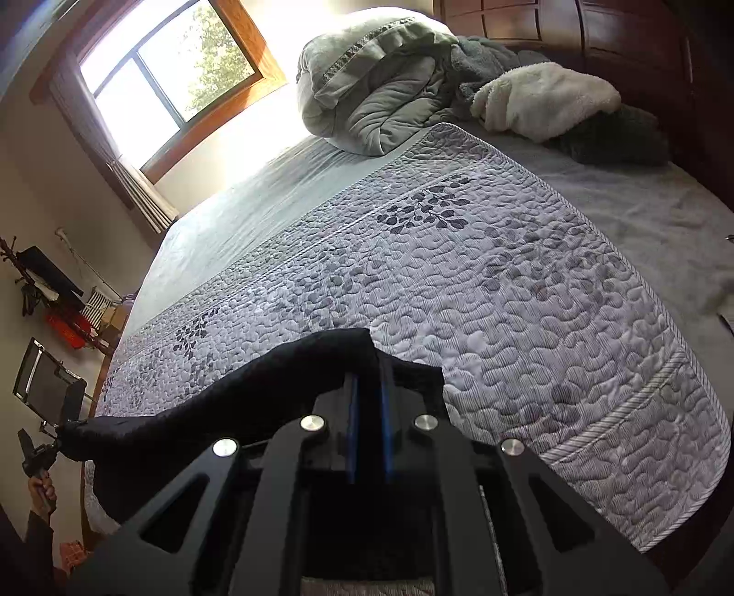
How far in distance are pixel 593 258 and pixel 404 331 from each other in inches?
10.72

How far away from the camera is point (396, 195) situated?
546mm

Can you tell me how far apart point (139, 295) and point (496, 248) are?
1.494 meters

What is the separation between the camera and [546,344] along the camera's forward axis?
0.841ft

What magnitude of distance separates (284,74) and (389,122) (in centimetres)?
138.5

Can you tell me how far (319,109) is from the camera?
699 millimetres

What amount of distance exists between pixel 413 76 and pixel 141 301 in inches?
55.34

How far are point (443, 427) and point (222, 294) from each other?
2.306 ft

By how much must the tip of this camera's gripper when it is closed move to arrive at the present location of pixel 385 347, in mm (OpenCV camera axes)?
(20, 22, 218)

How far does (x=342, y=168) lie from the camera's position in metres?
0.783

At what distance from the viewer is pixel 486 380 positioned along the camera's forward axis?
0.866ft

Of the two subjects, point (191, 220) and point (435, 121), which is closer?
point (435, 121)

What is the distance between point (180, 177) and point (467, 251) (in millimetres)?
2274

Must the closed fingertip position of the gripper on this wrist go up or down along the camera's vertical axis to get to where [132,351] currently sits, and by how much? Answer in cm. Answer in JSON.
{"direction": "down", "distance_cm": 15.0}

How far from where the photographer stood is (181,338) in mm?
623

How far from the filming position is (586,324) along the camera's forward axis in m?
0.245

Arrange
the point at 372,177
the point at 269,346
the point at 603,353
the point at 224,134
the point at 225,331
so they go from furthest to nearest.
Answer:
1. the point at 224,134
2. the point at 372,177
3. the point at 225,331
4. the point at 269,346
5. the point at 603,353

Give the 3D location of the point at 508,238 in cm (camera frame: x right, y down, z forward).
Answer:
(20.1, -8.8, 36.1)

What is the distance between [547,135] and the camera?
41.6cm

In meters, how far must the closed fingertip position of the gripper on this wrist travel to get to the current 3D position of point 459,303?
0.237

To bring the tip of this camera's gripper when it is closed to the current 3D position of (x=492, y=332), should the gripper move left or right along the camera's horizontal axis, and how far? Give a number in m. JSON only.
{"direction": "right", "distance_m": 0.137}

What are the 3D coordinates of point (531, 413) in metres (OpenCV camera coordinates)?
(0.160, 0.111, 0.226)

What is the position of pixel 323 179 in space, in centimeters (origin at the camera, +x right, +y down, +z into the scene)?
(-13.5, -36.5, 79.6)

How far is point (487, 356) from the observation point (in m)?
0.279

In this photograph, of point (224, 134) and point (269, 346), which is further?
point (224, 134)

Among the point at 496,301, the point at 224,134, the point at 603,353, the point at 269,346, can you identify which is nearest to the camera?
the point at 603,353

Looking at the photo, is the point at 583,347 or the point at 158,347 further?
the point at 158,347
